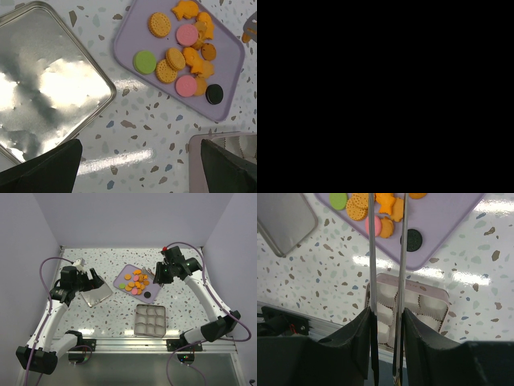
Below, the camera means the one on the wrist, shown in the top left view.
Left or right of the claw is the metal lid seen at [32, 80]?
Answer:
left
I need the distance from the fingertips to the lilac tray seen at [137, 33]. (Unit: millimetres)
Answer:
289 millimeters
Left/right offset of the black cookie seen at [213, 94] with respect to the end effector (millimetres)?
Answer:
right 149 millimeters
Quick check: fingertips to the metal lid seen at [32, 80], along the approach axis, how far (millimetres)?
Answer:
151 millimeters
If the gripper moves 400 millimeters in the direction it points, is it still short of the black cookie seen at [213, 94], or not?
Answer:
no
